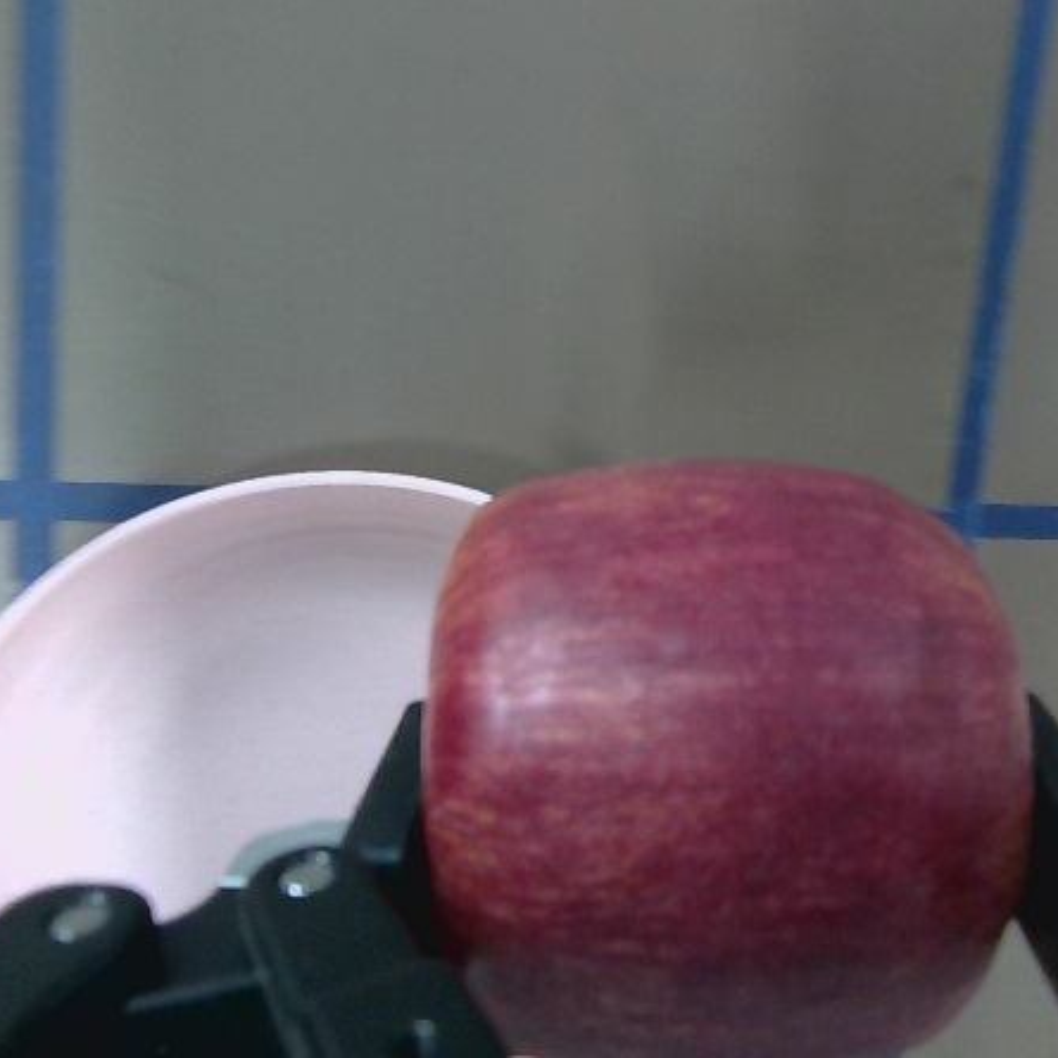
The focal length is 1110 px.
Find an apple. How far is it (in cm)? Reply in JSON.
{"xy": [728, 747], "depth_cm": 11.3}
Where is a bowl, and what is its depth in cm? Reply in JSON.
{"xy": [196, 690], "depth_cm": 27.8}
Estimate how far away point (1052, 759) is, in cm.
13.3
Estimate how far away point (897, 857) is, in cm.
11.5
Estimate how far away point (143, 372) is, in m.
0.27
